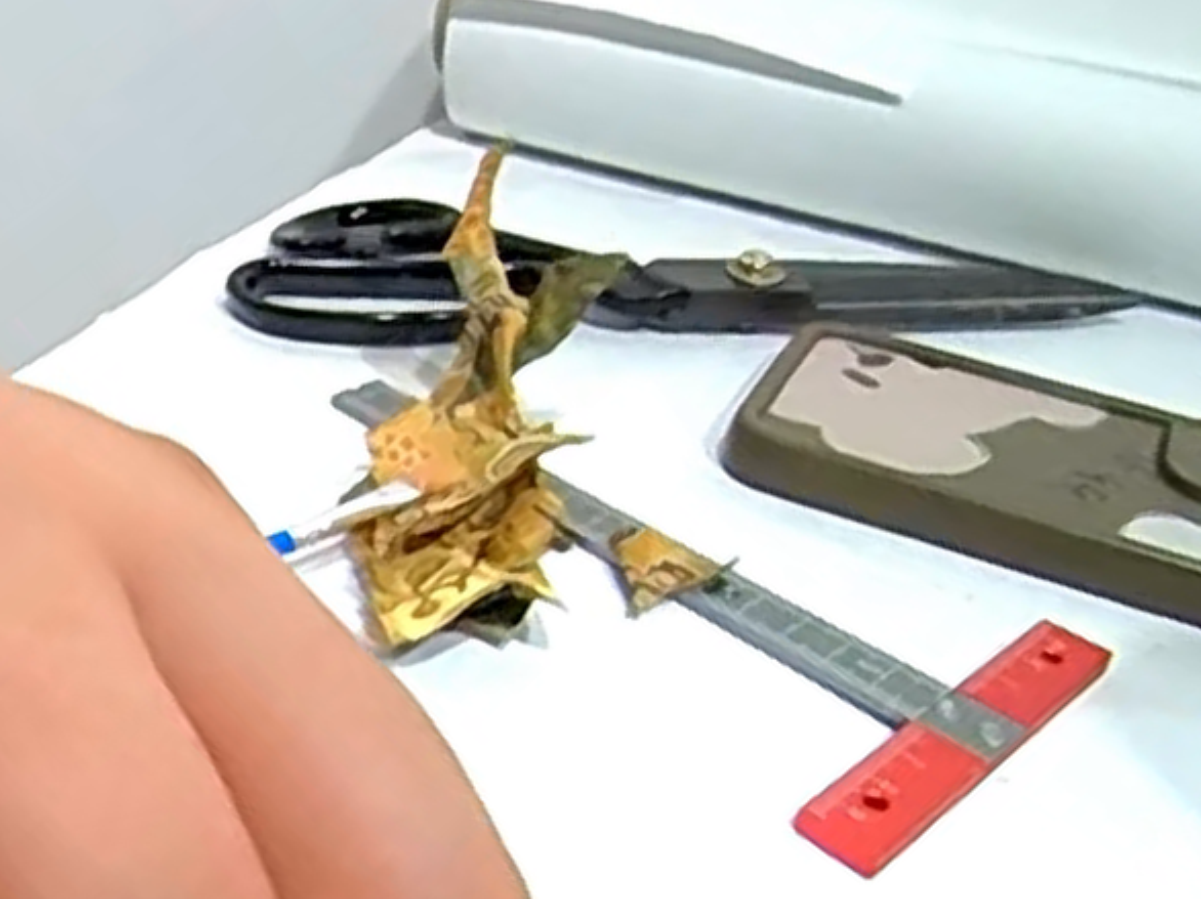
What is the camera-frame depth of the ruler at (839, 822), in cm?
30.6
